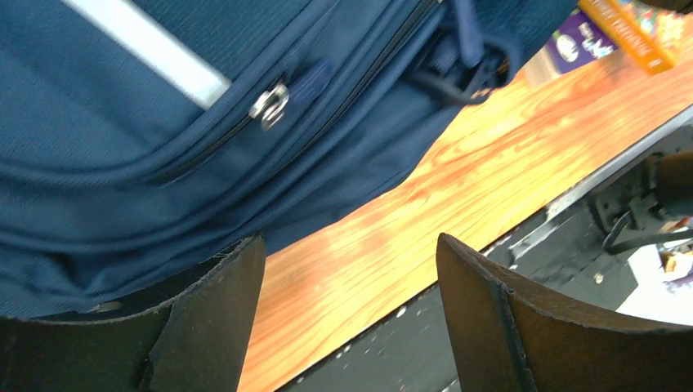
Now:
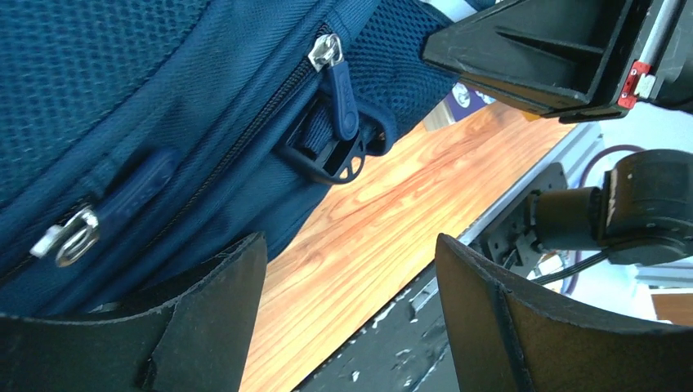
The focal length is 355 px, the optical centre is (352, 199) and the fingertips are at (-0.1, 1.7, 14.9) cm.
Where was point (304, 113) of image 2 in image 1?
[430, 44]
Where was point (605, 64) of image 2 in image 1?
out of view
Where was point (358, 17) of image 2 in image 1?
out of view
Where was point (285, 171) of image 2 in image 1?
[412, 98]
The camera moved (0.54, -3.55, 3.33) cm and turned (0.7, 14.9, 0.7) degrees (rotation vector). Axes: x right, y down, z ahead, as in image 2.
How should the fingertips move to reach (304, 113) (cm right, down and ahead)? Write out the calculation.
In image 1: (430, 44)
Lens distortion: small
Without the rotation = (430, 44) rotated by (-0.7, -14.9, -0.7) degrees = (334, 52)
Parallax in y = 52 - 113 = -61 px
Pixels from centre = 52 - 199 = -147 px
Depth = (focal length * move down - pixels from centre * move ahead) / parallax = (355 * (-3.55) - (-147) * 3.33) / (-61) = (-1260.25 - (-489.51)) / (-61) = -770.74 / (-61) = 12.6 cm
Right of the camera = (x - centre x) * depth / focal length = (304 - 352) * 12.6 / 355 = -1.7 cm
Down from the camera = (y - centre y) * depth / focal length = (113 - 199) * 12.6 / 355 = -3.1 cm
From the fingertips = (right, down, depth) - fingertips = (-1.7, -3.1, 12.6) - (-0.1, 1.7, 14.9) = (-1.6, -4.8, -2.3) cm
Would closing now pinch that exact spot? no
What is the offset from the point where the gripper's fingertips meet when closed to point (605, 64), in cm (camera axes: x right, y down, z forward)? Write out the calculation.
In image 1: out of view, so can't triangulate
Depth by eye ≈ 15.6 cm
Right of the camera ≈ 11.3 cm
Down from the camera ≈ -6.0 cm
From the fingertips = (right, down, depth) - fingertips = (11.3, -6.0, 15.6) - (-0.1, 1.7, 14.9) = (11.4, -7.7, 0.7) cm
Would closing now pinch that exact spot? no
